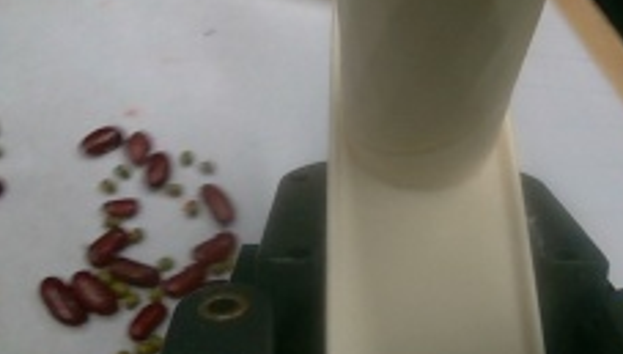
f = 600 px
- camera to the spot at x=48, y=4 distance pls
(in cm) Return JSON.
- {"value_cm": 24.8}
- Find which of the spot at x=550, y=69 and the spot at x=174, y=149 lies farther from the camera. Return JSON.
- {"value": "spot at x=550, y=69"}
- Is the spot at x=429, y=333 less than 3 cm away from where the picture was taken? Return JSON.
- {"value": false}
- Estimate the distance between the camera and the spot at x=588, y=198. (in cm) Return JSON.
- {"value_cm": 30.2}
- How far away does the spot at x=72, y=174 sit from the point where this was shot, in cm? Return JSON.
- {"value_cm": 20.4}
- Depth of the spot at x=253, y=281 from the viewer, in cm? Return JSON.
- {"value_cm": 8.5}
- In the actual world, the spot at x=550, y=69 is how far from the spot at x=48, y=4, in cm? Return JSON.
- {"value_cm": 28.3}
